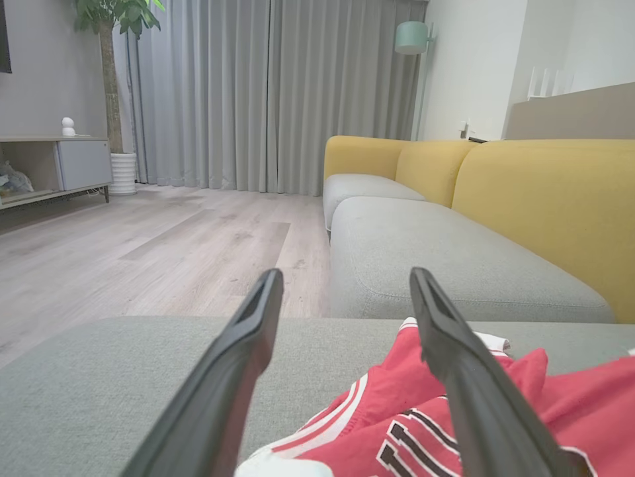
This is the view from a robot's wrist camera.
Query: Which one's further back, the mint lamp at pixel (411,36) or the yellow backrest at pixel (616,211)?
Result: The mint lamp
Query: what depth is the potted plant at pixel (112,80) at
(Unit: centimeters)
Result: About 272.5 cm
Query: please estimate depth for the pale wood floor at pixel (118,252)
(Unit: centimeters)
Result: About 161.4 cm
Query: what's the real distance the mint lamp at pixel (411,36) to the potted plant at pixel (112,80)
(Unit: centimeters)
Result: About 248.1 cm
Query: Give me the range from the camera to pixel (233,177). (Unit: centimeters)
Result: About 358.6 cm
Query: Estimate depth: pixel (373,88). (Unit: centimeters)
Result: About 336.3 cm
